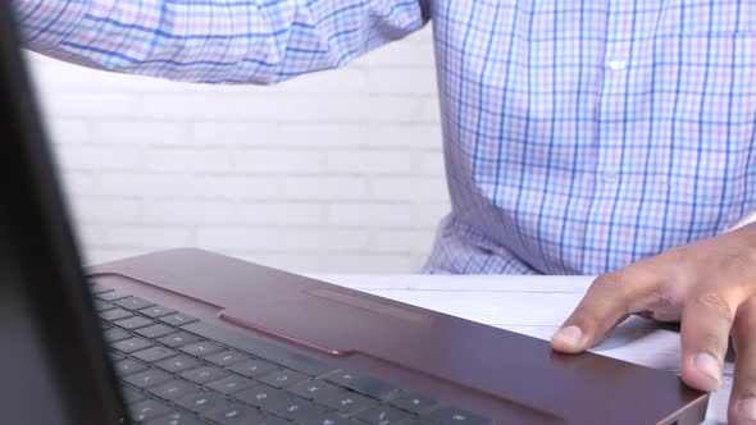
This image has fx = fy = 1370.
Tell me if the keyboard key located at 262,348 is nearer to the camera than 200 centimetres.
yes
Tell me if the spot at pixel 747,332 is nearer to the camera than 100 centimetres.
yes
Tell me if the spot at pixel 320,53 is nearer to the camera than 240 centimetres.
yes
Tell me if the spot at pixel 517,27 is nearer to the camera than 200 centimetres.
yes
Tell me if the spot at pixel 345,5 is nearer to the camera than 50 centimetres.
no
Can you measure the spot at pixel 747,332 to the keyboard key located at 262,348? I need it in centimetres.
30.5
